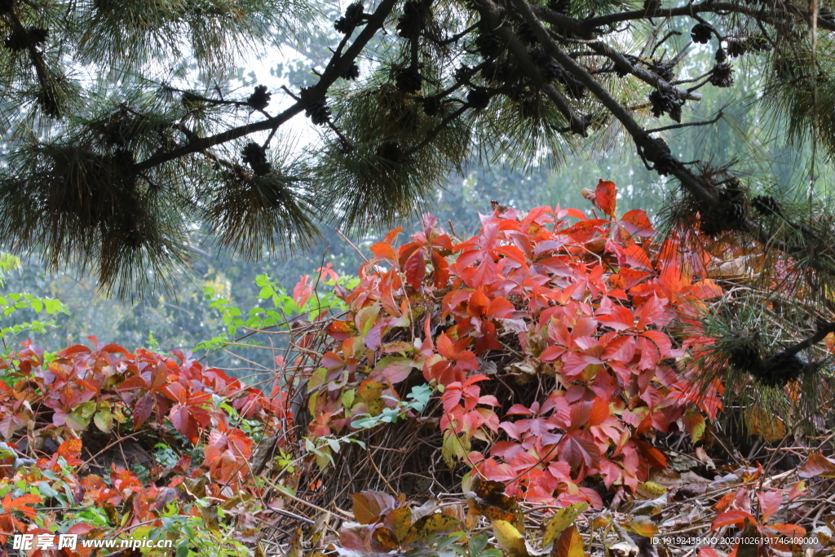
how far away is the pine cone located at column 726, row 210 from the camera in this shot approx. 87 centimeters
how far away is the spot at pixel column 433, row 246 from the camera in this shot approx. 104 centimeters
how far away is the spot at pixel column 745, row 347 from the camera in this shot approx. 83 centimeters
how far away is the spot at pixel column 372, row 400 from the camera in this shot approx. 95 centimeters
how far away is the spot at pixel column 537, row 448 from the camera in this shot approx. 90 centimeters
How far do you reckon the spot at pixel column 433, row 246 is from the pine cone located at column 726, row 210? approx. 32 centimeters
